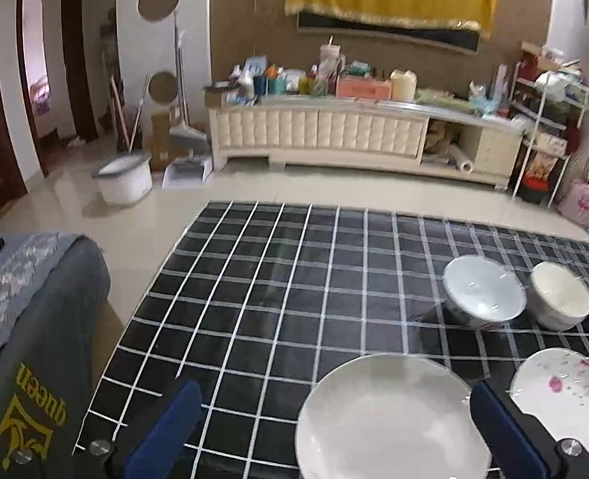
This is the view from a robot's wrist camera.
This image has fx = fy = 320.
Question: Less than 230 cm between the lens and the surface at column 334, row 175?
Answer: Yes.

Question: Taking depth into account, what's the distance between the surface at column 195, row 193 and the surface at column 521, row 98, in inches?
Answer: 77.6 in.

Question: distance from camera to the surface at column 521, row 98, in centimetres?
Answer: 144.5 cm.

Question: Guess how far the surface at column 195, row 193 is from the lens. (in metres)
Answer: 1.594 m.

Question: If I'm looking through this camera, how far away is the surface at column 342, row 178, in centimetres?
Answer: 166.6 cm.

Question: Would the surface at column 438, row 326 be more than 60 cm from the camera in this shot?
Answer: No.

